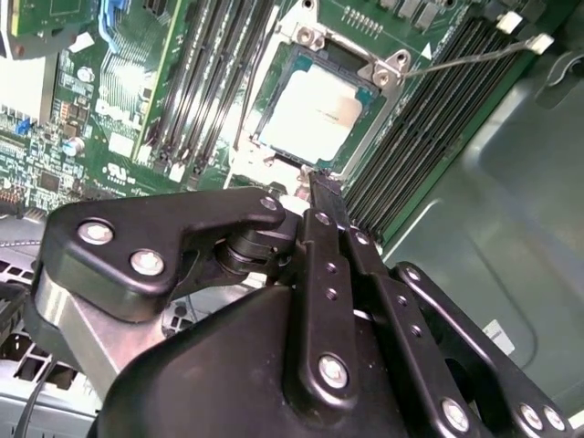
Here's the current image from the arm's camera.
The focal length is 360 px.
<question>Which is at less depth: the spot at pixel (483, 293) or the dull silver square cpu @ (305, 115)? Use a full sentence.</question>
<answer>Looking at the spot at pixel (483, 293) and the dull silver square cpu @ (305, 115), what sits nearer the lens is the spot at pixel (483, 293).</answer>
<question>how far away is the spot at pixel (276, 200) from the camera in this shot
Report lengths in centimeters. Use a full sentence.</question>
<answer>The distance between the lens and the spot at pixel (276, 200) is 11.9cm.</answer>
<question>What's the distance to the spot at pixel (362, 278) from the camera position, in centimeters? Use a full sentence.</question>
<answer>The spot at pixel (362, 278) has a depth from the camera of 10.5cm.</answer>
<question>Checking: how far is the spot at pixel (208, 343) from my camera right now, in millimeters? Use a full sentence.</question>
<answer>The distance between the lens and the spot at pixel (208, 343) is 64mm.</answer>
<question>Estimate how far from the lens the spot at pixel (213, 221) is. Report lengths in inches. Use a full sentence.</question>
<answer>From where the picture was taken, the spot at pixel (213, 221) is about 3.7in away.</answer>
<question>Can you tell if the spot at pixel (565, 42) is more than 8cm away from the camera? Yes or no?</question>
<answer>yes</answer>
